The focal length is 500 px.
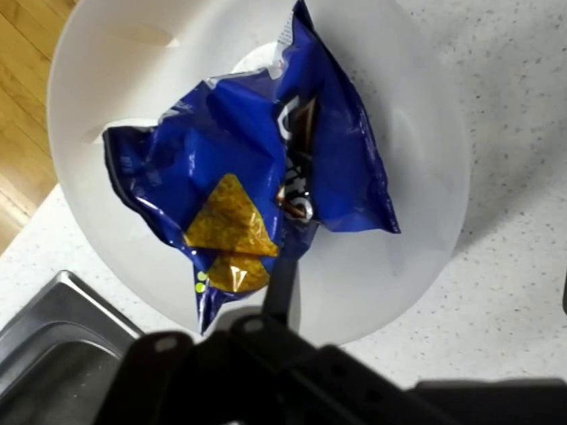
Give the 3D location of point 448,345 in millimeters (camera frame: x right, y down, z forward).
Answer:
(115, 93, 334)

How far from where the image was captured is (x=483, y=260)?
303 mm

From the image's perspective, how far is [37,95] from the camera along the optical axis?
1733mm

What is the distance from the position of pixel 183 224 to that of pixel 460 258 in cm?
18.5

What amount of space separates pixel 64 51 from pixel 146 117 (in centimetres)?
6.2

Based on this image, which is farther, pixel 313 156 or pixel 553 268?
pixel 553 268

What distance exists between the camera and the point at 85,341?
0.443m

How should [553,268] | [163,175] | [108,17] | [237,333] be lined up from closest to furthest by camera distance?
1. [237,333]
2. [163,175]
3. [108,17]
4. [553,268]

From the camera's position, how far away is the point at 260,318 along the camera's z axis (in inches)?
4.67

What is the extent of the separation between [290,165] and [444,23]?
126 millimetres

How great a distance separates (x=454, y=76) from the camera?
0.268m

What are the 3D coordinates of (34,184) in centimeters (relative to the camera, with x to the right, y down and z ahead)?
(-88.4, -9.8, 189.8)

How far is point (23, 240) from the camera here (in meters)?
0.415

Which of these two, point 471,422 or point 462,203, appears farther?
point 462,203

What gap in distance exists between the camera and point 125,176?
0.661ft

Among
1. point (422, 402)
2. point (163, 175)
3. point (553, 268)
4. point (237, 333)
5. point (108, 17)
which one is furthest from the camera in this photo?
point (553, 268)

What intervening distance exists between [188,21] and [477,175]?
18.3cm

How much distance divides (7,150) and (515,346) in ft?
6.339

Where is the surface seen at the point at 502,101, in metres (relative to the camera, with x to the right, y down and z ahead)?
(0.120, -0.062, 0.265)

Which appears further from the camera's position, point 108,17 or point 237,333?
point 108,17

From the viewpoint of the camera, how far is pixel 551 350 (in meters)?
0.312

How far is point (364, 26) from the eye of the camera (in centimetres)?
24.4

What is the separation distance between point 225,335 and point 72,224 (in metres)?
0.314
